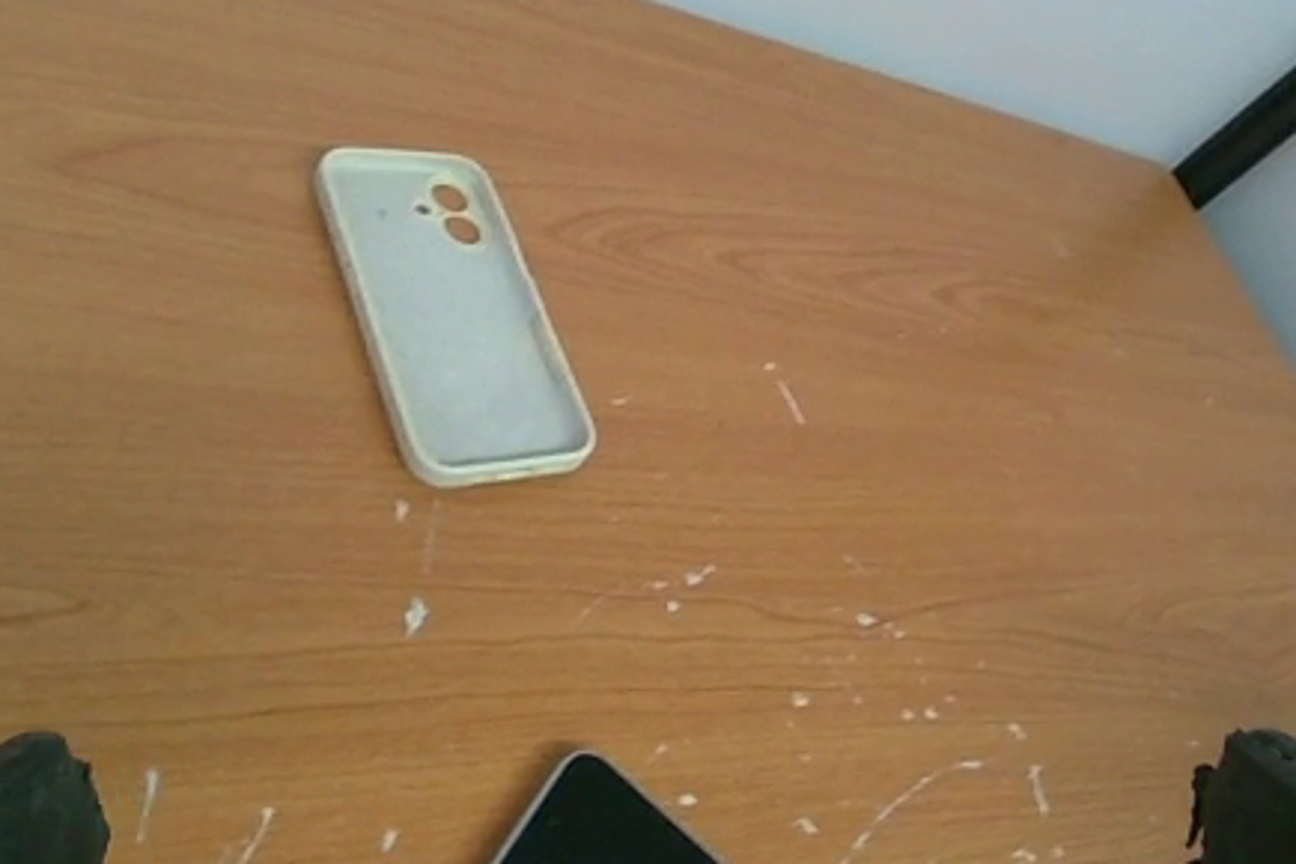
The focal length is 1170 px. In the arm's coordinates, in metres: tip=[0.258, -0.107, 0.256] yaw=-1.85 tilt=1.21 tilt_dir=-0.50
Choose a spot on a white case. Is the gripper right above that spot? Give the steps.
White case: pixel (484, 403)
Where the gripper would land: below the image
Gap right in the image ~ 0.065 m
Gap up in the image ~ 0.243 m
Image right, in the arm's axes = (cos(yaw), sin(yaw)) = (cos(-1.85), sin(-1.85)) = (-0.276, -0.961)
Image up, in the arm's axes = (-sin(yaw), cos(yaw)) = (0.961, -0.276)
Move = gap right * image right + gap up * image up = 0.065 * (-0.276, -0.961) + 0.243 * (0.961, -0.276) = (0.216, -0.130) m
Target = tip + move = (0.258, -0.107) + (0.216, -0.130) = (0.474, -0.237) m
Distance to move = sqrt(0.216**2 + (-0.130)**2) = 0.252 m
Lined up (within 0.02 m)? 0.252 >= 0.02, so no
